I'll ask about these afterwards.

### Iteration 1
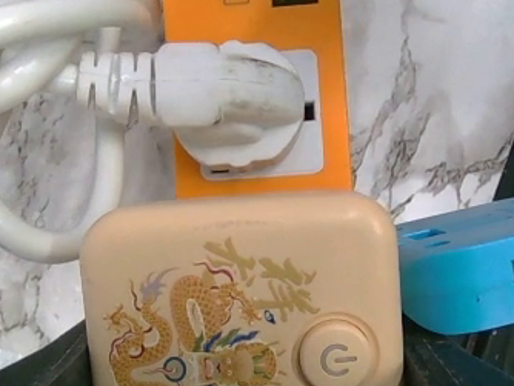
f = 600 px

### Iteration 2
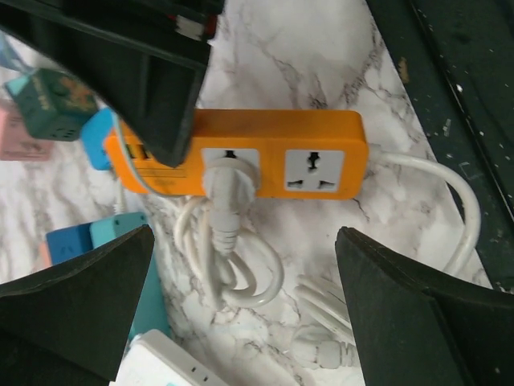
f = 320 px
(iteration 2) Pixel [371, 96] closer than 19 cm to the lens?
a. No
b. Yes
a.

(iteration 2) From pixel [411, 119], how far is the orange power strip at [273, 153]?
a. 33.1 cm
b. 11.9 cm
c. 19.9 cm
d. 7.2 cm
b.

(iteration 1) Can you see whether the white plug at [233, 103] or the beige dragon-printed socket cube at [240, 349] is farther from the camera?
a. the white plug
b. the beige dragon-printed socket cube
a.

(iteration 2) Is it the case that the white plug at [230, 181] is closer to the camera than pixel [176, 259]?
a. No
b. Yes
b.

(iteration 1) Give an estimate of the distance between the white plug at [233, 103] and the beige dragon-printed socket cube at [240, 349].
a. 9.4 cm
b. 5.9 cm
b.

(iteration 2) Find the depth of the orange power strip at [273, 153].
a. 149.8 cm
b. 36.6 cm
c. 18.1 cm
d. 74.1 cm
c.

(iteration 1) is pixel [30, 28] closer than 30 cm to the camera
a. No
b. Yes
b.

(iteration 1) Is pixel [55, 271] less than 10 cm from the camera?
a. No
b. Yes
a.

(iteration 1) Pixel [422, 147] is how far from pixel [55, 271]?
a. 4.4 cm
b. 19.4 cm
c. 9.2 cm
b.

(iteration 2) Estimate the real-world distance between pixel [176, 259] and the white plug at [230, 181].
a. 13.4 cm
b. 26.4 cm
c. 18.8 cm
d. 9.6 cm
c.

